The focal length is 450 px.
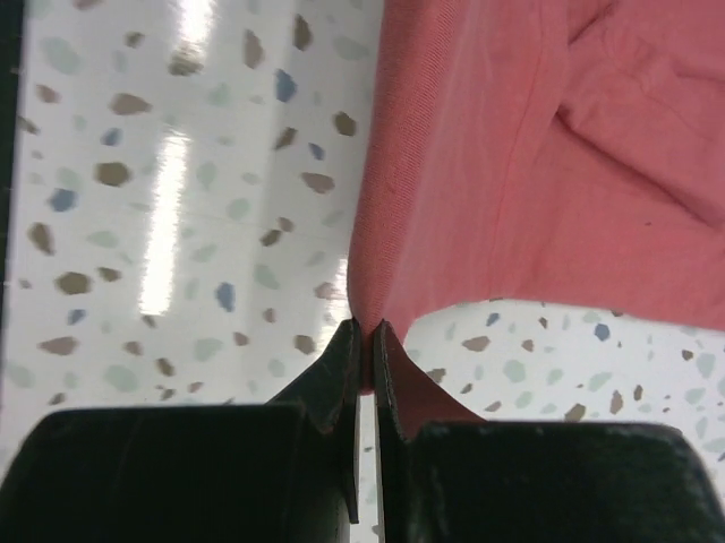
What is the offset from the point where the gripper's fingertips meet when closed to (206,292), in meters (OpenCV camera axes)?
(-0.103, -0.009, 0.133)

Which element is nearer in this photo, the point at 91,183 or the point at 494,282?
the point at 91,183

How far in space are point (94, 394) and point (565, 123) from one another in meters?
0.351

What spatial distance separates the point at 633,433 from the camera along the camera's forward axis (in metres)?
0.033

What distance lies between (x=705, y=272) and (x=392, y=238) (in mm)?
326

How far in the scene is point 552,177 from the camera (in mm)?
298

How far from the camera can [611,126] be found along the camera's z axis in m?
0.293

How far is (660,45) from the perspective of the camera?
0.292 m

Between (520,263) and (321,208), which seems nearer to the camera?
(321,208)

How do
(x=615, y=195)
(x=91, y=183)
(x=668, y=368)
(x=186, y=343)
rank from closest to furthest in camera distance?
(x=91, y=183) < (x=186, y=343) < (x=615, y=195) < (x=668, y=368)

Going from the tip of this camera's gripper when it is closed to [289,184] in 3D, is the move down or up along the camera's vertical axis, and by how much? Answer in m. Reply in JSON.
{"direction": "up", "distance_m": 0.076}

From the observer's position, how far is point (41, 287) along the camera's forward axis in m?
0.263

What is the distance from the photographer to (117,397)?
0.284 metres

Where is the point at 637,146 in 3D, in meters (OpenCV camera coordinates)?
(0.180, -0.090, 0.299)

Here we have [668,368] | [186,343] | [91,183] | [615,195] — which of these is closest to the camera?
[91,183]

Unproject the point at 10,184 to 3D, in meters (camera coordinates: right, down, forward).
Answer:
(-0.204, -0.053, 0.249)

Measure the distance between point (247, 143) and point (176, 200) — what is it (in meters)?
0.055

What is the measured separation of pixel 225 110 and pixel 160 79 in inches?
1.53

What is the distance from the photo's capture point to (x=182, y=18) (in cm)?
24.9

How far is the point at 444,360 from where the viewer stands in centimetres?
32.4

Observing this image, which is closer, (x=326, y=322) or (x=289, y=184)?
(x=289, y=184)

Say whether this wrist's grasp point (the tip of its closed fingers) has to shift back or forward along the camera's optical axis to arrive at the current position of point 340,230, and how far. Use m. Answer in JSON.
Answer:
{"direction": "forward", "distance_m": 0.141}

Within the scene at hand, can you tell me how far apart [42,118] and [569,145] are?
0.320 meters

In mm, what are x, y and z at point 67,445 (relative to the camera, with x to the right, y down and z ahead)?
(-22, 12, 32)

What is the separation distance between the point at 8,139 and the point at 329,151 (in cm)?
17.8

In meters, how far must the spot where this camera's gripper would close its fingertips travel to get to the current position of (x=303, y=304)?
0.153

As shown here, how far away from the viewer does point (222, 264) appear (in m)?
0.280
